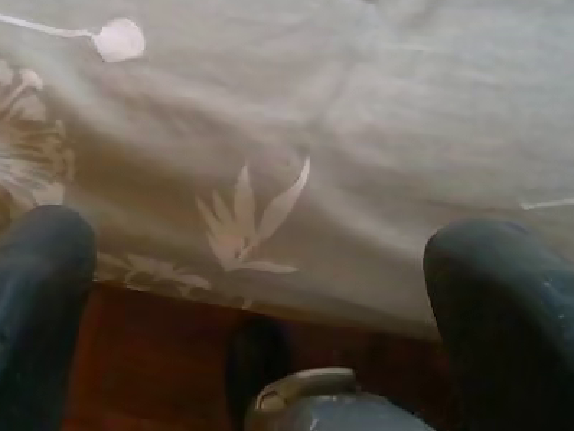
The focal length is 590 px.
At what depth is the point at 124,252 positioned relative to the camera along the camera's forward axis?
286 mm

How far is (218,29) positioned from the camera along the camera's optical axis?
25.1 centimetres

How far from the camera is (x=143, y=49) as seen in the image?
246mm

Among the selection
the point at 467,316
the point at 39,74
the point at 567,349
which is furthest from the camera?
the point at 39,74

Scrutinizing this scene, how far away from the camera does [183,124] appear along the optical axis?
0.247m

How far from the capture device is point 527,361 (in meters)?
0.076

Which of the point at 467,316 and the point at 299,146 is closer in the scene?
the point at 467,316

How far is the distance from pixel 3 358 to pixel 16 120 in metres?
0.214

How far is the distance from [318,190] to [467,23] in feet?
0.331

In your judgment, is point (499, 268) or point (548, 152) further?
point (548, 152)

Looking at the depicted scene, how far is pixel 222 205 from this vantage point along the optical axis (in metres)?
0.259

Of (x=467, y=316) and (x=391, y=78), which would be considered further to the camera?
(x=391, y=78)

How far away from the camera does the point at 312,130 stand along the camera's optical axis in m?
0.254

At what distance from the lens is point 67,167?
253 millimetres

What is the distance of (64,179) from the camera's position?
0.255 metres

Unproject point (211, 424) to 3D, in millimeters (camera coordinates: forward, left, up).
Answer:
(674, 90, -246)

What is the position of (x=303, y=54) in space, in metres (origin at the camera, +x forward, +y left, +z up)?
(0.256, -0.006, 0.070)

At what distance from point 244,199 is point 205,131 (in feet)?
0.113

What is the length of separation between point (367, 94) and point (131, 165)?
0.353 ft

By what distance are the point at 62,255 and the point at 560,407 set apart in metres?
0.066

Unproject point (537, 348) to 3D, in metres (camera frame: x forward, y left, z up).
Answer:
(0.073, -0.030, -0.016)

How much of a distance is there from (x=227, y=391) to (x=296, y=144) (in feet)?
1.607

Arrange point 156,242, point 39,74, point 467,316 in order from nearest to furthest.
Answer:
1. point 467,316
2. point 39,74
3. point 156,242
